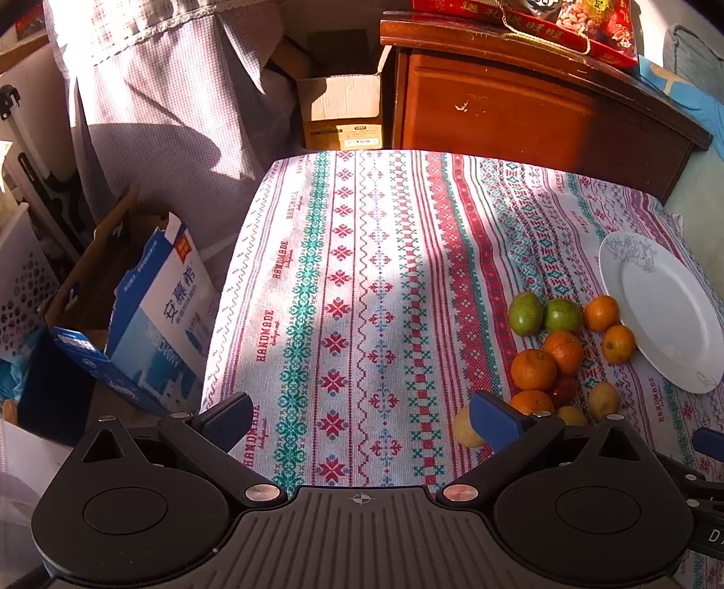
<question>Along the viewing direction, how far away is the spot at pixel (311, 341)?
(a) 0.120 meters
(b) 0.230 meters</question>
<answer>(b) 0.230 meters</answer>
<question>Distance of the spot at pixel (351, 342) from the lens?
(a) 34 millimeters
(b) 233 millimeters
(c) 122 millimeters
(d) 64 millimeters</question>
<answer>(b) 233 millimeters</answer>
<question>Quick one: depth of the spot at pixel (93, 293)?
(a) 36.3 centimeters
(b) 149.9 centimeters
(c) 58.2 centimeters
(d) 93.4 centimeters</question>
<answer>(a) 36.3 centimeters</answer>
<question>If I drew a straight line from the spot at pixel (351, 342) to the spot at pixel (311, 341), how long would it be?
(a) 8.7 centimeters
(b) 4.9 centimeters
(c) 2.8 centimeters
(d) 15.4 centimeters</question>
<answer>(c) 2.8 centimeters</answer>
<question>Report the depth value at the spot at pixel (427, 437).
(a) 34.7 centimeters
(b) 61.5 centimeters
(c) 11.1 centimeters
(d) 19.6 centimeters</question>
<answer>(d) 19.6 centimeters</answer>
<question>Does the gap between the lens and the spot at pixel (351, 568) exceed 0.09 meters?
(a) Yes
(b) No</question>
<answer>(b) No</answer>
